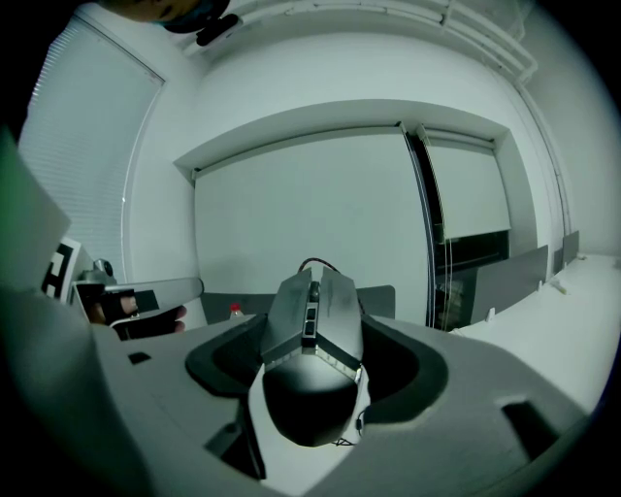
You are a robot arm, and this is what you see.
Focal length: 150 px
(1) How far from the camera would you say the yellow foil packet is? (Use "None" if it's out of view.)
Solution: None
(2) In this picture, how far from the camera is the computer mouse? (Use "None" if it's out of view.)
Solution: Roughly 8.8 cm.
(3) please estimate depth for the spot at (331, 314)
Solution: Roughly 9.6 cm.
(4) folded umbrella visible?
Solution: Nope.
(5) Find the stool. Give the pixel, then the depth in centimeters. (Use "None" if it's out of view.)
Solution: None
